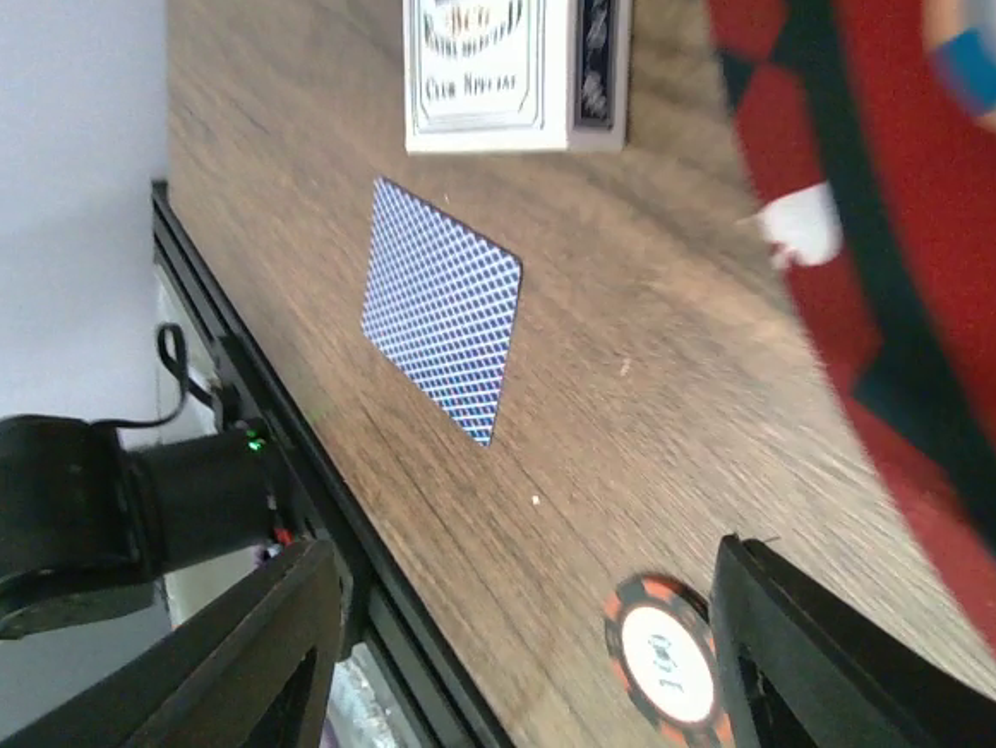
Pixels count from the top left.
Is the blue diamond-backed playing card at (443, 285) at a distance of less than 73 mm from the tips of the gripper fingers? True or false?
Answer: false
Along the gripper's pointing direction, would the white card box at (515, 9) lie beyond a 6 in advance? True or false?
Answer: false
